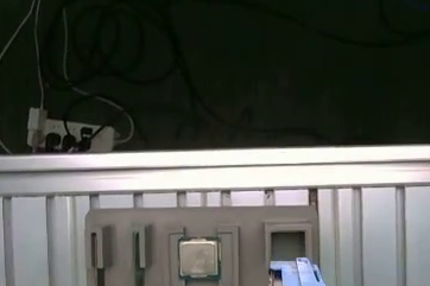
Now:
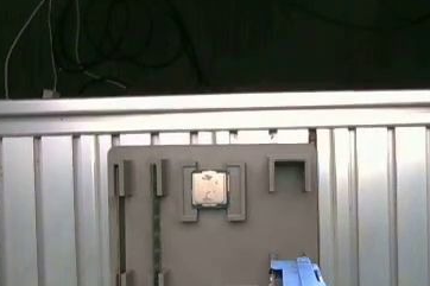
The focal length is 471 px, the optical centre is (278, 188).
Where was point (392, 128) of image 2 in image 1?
[401, 188]
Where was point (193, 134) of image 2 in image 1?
[180, 195]
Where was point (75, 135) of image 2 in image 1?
[49, 196]
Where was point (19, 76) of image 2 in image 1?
[4, 94]
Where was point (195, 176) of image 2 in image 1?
[183, 244]
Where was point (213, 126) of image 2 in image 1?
[203, 185]
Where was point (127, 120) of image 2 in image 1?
[107, 178]
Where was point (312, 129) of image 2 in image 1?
[313, 189]
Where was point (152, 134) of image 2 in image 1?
[135, 195]
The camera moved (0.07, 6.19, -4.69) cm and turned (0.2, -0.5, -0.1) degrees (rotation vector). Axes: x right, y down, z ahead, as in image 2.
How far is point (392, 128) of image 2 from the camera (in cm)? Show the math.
Same point in image 1: (401, 188)
Lens distortion: small
Without the rotation = (401, 188) rotated by (-0.2, 0.5, 0.1) degrees = (405, 190)
Parallax in y = 190 - 128 = 62 px
Pixels from centre = 190 - 188 = 2 px
Depth = (focal length * move down - pixels from centre * move ahead) / parallax = (471 * 6.19 - 2 * (-4.69)) / 62 = (2915.49 - (-9.38)) / 62 = 2924.87 / 62 = 47.2 cm
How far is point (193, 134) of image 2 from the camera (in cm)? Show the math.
Same point in image 1: (180, 195)
Lens distortion: small
Without the rotation = (180, 195) rotated by (-0.2, 0.5, 0.1) degrees = (184, 196)
Parallax in y = 196 - 134 = 62 px
Pixels from centre = 196 - 188 = 8 px
Depth = (focal length * move down - pixels from centre * move ahead) / parallax = (471 * 6.19 - 8 * (-4.69)) / 62 = (2915.49 - (-37.52)) / 62 = 2953.01 / 62 = 47.6 cm
